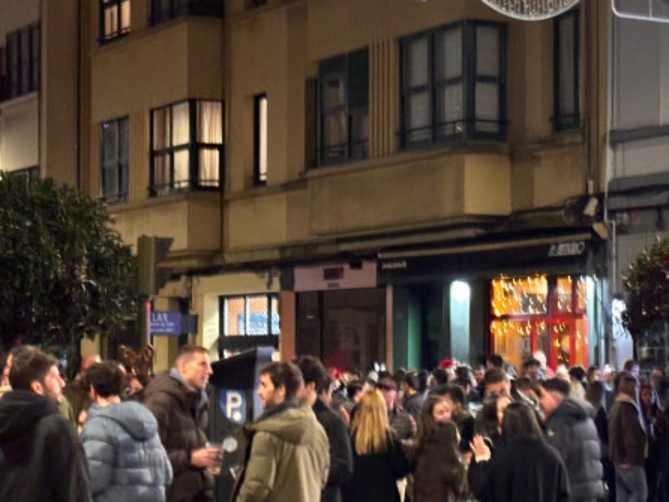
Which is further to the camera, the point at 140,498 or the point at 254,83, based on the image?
the point at 254,83

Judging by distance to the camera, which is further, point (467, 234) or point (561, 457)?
point (467, 234)

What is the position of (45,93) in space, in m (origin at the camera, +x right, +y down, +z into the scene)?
(-6.56, -3.58, 40.57)

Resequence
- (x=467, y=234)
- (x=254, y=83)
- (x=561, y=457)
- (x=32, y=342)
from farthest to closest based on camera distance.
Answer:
(x=254, y=83), (x=467, y=234), (x=32, y=342), (x=561, y=457)

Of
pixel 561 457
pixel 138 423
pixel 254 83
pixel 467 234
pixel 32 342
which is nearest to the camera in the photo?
pixel 138 423

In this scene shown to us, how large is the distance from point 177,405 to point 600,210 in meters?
16.3

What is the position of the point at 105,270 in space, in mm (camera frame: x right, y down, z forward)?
(-3076, 262, 24059)

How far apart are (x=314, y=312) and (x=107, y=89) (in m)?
8.29

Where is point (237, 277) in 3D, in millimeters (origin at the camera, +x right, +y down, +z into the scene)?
(-1993, 556, 36868)

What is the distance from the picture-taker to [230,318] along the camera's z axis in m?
37.5

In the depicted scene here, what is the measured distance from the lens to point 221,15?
36593mm

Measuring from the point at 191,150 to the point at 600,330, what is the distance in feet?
41.3

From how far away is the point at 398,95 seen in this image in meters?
30.3

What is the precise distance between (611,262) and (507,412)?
16046mm

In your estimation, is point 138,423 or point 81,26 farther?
point 81,26

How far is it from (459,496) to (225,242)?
24.9 metres

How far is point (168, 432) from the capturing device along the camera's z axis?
1092 cm

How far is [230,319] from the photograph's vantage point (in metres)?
37.5

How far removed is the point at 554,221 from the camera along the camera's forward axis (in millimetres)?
27445

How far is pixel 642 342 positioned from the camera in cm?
2519

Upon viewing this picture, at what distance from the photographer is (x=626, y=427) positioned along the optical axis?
18605 millimetres

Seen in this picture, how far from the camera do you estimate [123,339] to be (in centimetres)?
4002

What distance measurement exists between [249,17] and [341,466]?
82.9 ft
